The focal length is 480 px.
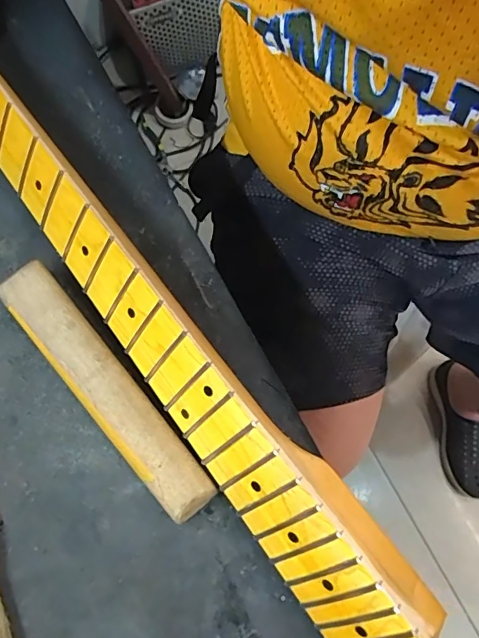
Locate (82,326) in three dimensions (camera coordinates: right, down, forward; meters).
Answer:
(-0.094, 0.005, 0.279)

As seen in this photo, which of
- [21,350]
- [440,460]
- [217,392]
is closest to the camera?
[217,392]

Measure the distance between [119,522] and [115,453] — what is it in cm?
4.0

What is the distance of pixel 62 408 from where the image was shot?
29.2 cm

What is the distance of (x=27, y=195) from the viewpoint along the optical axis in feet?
0.97

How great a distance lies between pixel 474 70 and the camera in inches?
11.09

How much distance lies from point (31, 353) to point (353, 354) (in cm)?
30.3

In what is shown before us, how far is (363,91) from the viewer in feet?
1.12

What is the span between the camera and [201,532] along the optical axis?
0.896 feet

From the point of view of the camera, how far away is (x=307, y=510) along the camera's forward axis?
0.23m

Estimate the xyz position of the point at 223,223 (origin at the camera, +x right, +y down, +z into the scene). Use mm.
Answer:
(-18, -94, 485)

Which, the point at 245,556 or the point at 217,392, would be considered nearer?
the point at 217,392

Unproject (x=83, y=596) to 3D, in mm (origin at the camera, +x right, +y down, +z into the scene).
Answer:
(-89, 159, 261)

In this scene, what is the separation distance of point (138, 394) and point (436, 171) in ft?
0.91

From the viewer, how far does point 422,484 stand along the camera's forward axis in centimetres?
102.8

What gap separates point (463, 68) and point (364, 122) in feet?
0.31

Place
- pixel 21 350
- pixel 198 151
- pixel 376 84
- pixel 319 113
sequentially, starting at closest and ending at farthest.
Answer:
pixel 21 350
pixel 376 84
pixel 319 113
pixel 198 151

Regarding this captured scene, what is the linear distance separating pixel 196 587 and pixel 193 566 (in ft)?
0.04

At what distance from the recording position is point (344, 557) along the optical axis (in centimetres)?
22.2

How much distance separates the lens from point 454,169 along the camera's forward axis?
1.224 ft

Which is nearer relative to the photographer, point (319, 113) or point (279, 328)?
point (319, 113)

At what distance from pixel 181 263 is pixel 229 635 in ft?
0.73
